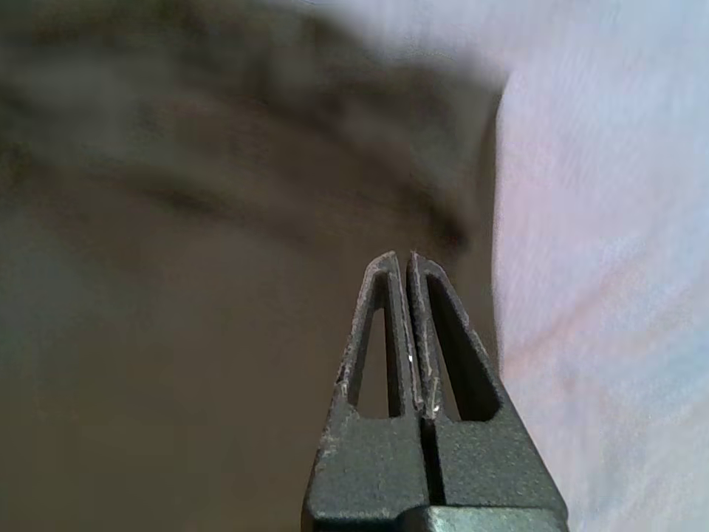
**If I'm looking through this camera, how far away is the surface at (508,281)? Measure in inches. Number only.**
8.5

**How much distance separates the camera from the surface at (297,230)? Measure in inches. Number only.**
7.4

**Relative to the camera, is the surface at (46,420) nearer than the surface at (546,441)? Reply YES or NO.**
YES

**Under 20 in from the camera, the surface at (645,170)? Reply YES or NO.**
YES

